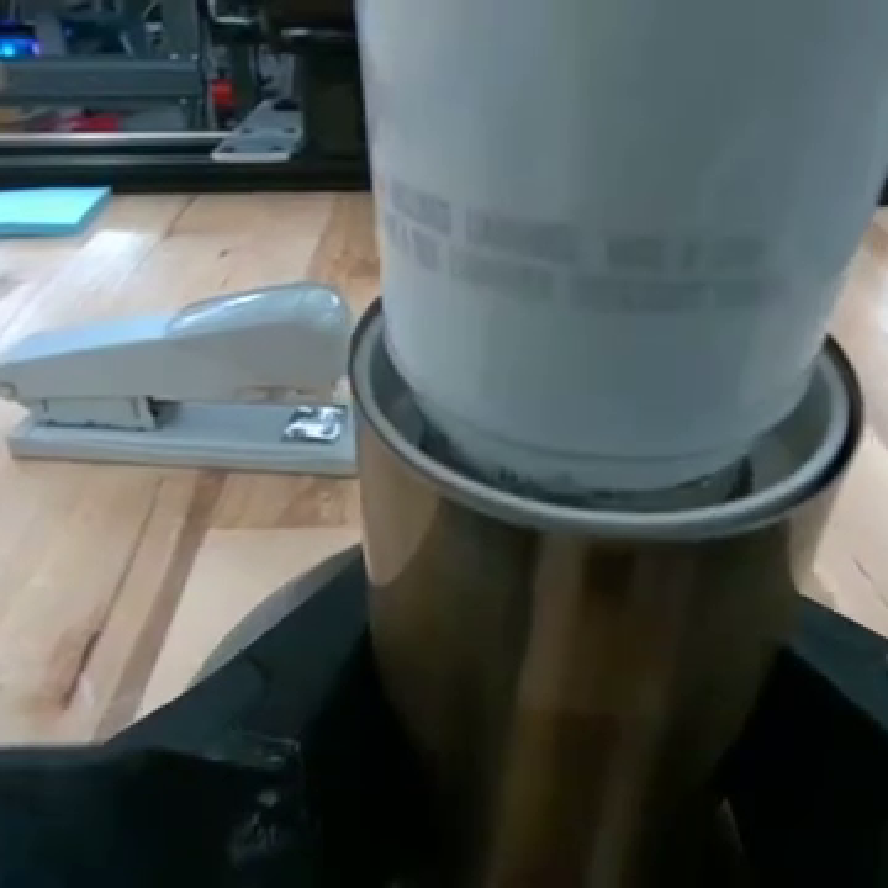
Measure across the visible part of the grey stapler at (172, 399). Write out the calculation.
Physical size ≈ 4.7 cm
Edge pixels: (172, 314), (172, 464)
Apparent size = 464 - 314 = 150 px
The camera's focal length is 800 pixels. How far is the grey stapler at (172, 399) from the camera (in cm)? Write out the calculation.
Depth = focal length · physical size / apparent size = 800 · 4.7 / 150 = 25.1 cm
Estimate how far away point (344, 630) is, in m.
0.078
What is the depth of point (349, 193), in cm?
50.5
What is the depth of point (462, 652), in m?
0.065
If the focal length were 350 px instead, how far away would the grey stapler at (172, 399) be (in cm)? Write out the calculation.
Depth = focal length · physical size / apparent size = 350 · 4.7 / 150 = 11.0 cm
